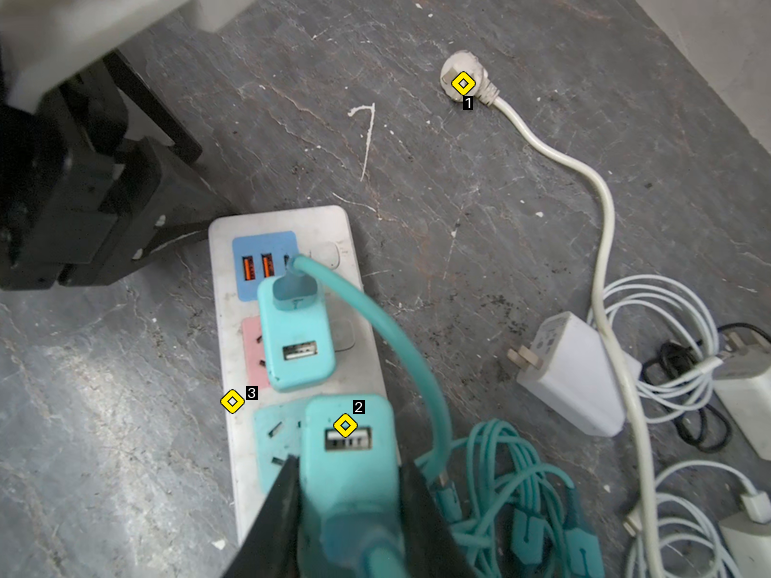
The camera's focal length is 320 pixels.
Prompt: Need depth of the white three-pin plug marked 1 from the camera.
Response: From the lens, the white three-pin plug marked 1 is about 25.6 centimetres away.

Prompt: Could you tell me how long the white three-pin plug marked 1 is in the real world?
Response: The estimate for the length of the white three-pin plug marked 1 is 4.7 centimetres.

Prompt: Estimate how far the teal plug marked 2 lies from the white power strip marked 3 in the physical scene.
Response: The distance separating the white power strip marked 3 and the teal plug marked 2 is roughly 8.9 centimetres.

